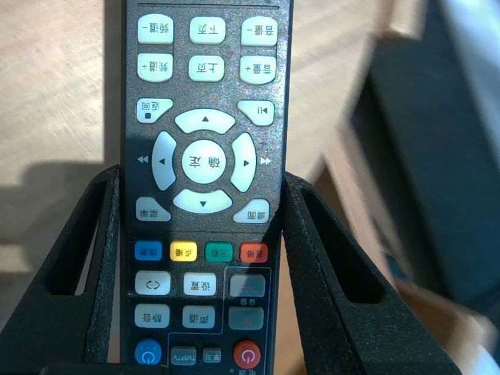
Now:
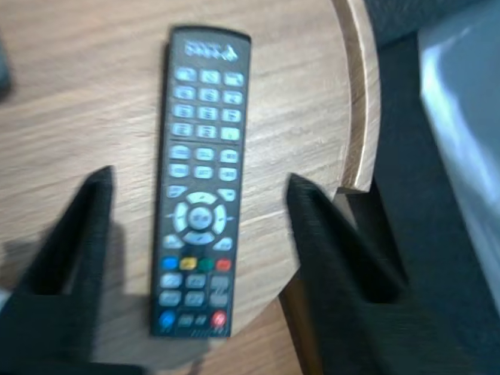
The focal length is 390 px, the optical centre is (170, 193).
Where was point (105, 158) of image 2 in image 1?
[35, 22]
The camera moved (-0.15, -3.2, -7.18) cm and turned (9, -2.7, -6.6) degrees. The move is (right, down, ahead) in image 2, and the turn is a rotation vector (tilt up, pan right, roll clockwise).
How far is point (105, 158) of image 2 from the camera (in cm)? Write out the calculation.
Match in image 1: (35, 22)
Lens distortion: small
Without the rotation = (35, 22) rotated by (-9, 2.7, 6.6) degrees = (78, 80)
Shift in y = 80 - 158 = -78 px
Pixels from centre = 80 - 193 = -113 px
Depth = (focal length * move down - pixels from centre * move ahead) / shift = (390 * (-3.2) - (-113) * (-7.18)) / (-78) = (-1248 - 811.34) / (-78) = -2059.34 / (-78) = 26.4 cm
